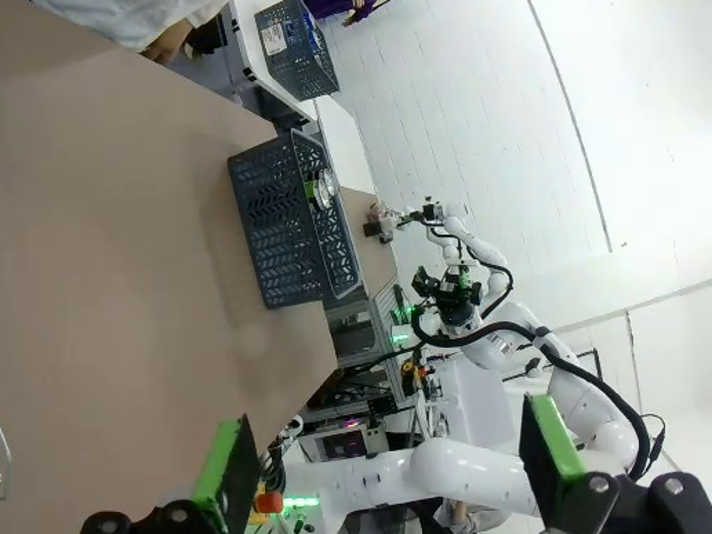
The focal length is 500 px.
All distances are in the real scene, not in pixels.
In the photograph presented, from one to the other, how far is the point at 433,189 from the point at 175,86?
11.601ft

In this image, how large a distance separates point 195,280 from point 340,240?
0.469 meters

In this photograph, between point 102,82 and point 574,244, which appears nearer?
point 102,82

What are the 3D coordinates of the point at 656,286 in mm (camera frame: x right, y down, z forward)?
(2454, 148, 3580)

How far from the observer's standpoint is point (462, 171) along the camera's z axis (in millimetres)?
4020

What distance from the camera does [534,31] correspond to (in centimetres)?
371.9

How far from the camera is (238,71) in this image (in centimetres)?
127.4

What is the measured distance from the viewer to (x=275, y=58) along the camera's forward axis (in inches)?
56.79

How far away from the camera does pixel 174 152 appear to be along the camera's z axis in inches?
26.52

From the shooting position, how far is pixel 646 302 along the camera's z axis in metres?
3.610

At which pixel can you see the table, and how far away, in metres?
(93, 239), 0.464 metres

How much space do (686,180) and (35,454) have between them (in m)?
4.355

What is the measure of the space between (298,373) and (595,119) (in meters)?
3.684

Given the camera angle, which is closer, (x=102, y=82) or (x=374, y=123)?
(x=102, y=82)

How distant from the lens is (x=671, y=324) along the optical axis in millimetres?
3557

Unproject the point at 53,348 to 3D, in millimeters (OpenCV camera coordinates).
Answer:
(-264, 69, 375)

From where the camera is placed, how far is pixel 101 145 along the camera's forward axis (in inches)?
20.02

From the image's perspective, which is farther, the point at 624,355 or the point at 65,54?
the point at 624,355
